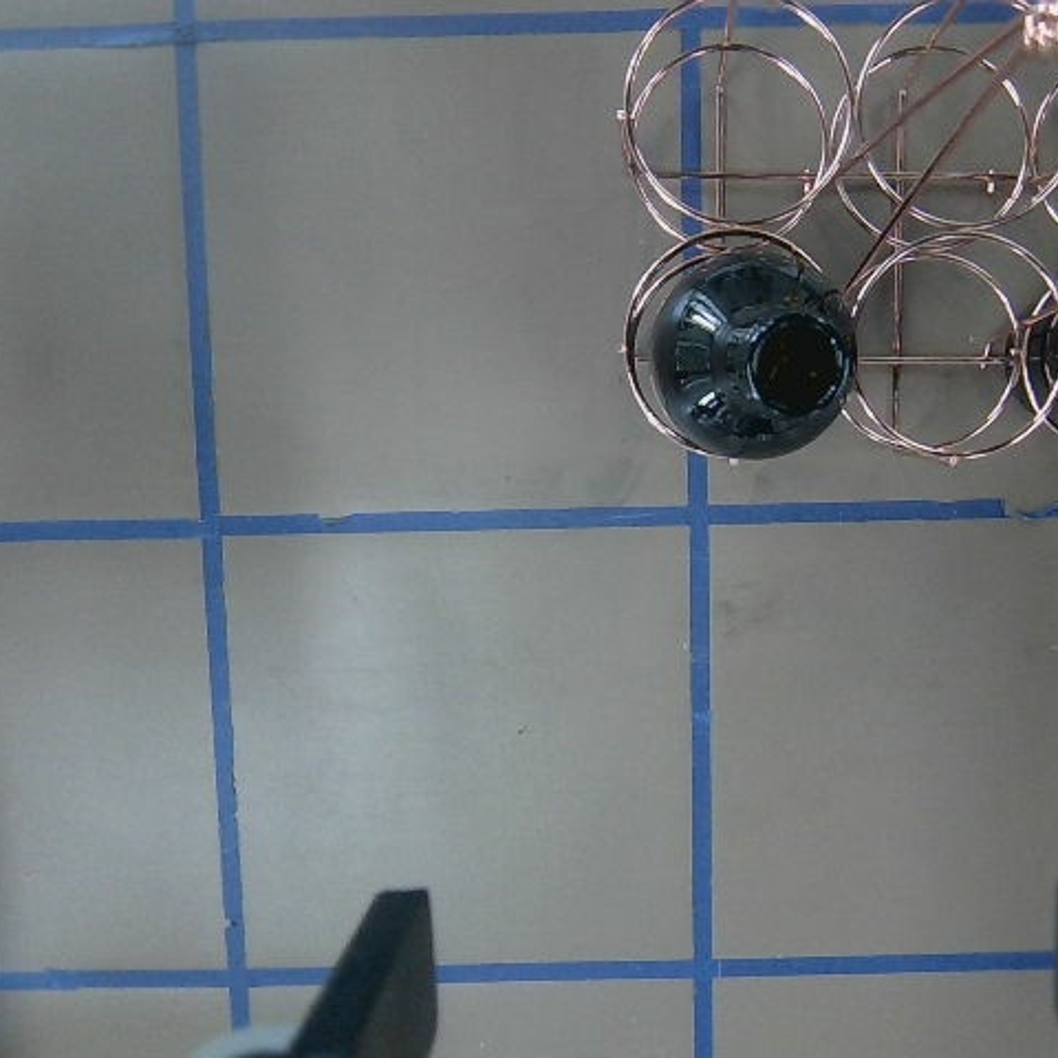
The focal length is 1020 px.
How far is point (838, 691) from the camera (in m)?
0.514
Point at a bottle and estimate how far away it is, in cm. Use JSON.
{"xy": [752, 329], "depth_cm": 25.4}
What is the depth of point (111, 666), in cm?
51.2
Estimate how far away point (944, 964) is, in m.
0.529
